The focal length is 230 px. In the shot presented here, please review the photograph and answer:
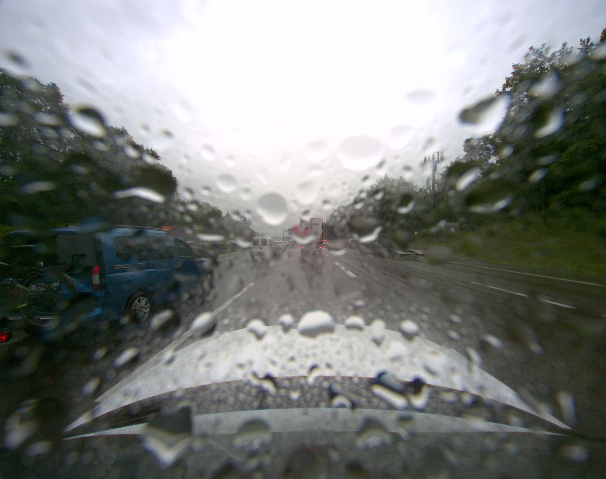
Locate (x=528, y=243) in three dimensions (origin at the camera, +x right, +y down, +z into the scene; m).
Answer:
(14.90, 0.34, 15.26)

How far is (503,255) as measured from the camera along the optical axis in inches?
608

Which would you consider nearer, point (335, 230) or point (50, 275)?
point (50, 275)

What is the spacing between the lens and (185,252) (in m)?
5.79

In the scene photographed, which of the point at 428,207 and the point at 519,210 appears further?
the point at 428,207

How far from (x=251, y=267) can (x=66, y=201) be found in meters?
49.5

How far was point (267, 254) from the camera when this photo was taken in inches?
744

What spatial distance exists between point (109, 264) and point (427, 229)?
2111 inches

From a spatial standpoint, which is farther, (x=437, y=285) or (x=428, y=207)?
(x=428, y=207)

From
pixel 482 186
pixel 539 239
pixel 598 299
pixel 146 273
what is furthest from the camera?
pixel 482 186

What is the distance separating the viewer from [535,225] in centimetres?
1867

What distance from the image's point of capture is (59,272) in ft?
9.07

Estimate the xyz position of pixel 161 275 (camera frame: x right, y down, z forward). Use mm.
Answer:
(-2957, 754, 4613)

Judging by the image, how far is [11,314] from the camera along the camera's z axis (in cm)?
257

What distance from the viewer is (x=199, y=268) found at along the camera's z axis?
6.28 meters

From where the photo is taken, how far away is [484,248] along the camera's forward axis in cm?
1792

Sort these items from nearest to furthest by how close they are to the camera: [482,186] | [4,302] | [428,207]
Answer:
[4,302] → [482,186] → [428,207]

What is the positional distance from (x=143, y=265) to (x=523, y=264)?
17094mm

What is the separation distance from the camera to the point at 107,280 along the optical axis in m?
3.39

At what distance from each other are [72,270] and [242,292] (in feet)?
13.2

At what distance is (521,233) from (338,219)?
14.9 meters

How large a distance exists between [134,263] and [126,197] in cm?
5680

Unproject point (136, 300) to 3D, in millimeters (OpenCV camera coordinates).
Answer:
(-2975, 1073, 3961)
